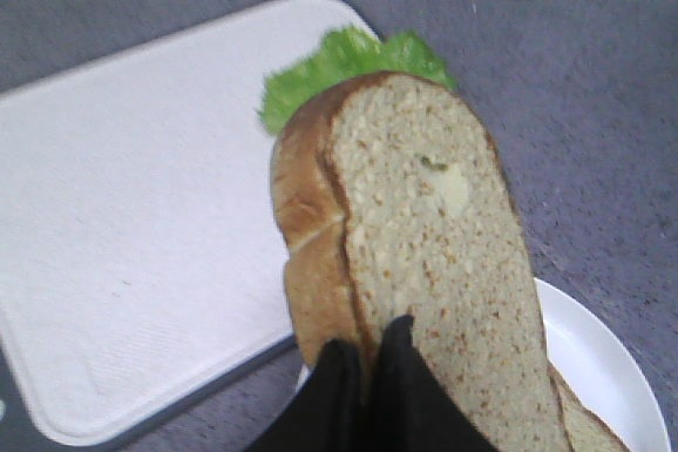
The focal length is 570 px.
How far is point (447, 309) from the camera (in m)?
0.14
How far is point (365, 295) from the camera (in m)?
0.12
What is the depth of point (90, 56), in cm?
41.5
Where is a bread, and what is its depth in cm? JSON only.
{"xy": [397, 217], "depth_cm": 13.3}
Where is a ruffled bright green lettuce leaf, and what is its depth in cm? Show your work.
Location: (347, 53)
Endpoints: (264, 92), (430, 50)
Apparent size = sqrt((430 - 264)^2 + (92 - 50)^2) = 171 px
Real size: about 11.9 cm
Distance from the camera = focal length * real size / apparent size = 570 * 11.9 / 171 = 39.7 cm
